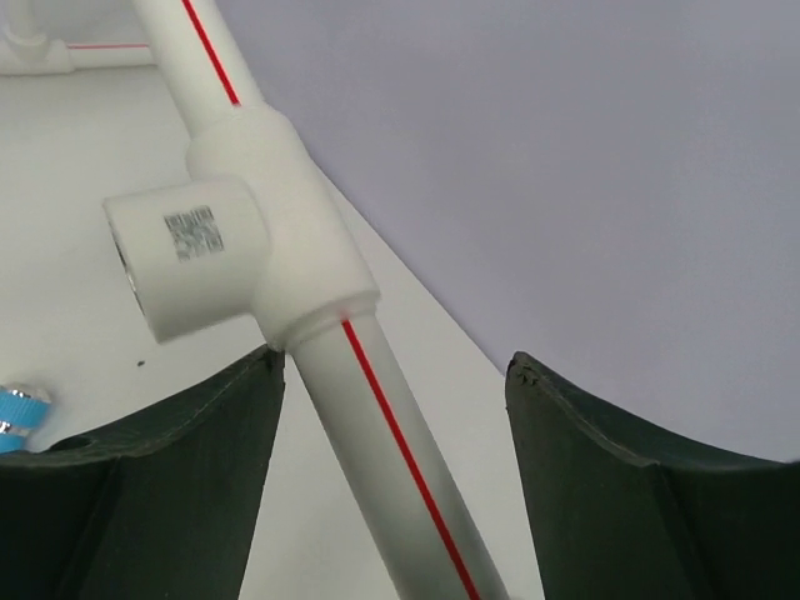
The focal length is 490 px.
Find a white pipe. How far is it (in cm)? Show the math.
Location: (420, 565)
Edge pixels: (354, 493), (439, 453)
Size in the image = √((439 - 354)² + (493 - 453)²) = 94 px
Physical size ≈ 2.6 cm
Distance = focal length × physical size / size in the image = 490 × 2.6 / 94 = 13.6 cm
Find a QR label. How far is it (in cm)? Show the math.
Location: (195, 231)
Edge pixels: (172, 239), (217, 227)
Size in the image = √((217 - 172)² + (239 - 227)²) = 47 px
Physical size ≈ 1.1 cm
Distance = focal length × physical size / size in the image = 490 × 1.1 / 47 = 11.5 cm
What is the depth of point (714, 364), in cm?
44.9
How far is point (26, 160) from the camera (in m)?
0.485
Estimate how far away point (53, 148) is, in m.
0.501
